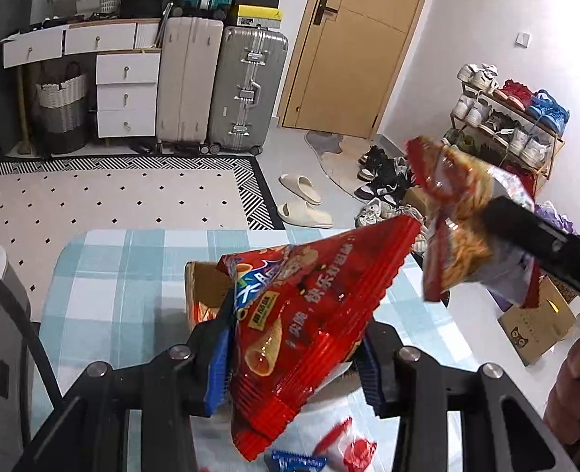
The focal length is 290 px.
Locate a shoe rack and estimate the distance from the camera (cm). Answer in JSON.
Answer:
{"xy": [509, 117], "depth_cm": 133.2}

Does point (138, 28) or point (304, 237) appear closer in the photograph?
point (304, 237)

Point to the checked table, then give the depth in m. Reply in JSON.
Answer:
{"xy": [116, 285], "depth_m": 0.444}

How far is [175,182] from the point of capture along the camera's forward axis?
4.873 ft

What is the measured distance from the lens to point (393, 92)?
2471 mm

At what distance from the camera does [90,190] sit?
49.54 inches

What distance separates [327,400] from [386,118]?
285.1 cm

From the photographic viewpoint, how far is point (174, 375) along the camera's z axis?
66 millimetres

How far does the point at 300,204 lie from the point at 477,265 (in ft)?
4.96

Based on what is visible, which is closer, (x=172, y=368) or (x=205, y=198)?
(x=172, y=368)

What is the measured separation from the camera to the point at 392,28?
6.535 ft

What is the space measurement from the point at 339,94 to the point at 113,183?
78.09 inches

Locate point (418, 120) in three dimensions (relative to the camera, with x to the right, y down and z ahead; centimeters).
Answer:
(118.0, -105.3, 230.9)

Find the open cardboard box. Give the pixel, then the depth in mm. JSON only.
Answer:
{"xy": [202, 285], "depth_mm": 416}

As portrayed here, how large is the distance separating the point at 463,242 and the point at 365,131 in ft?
9.47

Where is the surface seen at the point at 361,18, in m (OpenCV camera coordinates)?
(0.593, -1.822, 1.876)

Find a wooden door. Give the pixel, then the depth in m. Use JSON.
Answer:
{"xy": [363, 23], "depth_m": 1.910}

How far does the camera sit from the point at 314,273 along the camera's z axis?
0.10 m

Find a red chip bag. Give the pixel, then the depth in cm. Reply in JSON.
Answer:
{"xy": [313, 319], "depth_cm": 8.5}

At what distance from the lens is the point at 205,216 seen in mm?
1351

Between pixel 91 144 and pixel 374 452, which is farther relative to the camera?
pixel 91 144

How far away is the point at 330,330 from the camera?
80 millimetres
